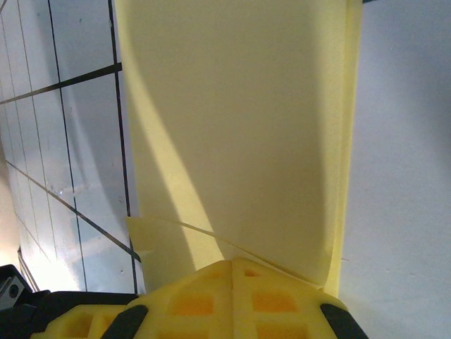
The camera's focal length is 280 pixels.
Q: Up or down in the image to point at the sheet at [239, 127]?
A: up
Q: Forward distance along the tool axis, fingertips to the sheet at [239, 127]? Give it in millimeters. Leave out the unit.
A: 13
Q: How far should the hand move laterally to line up with the sheet at [239, 127]? Give it in millimeters. Leave out the unit. Count right as positive.
A: 2
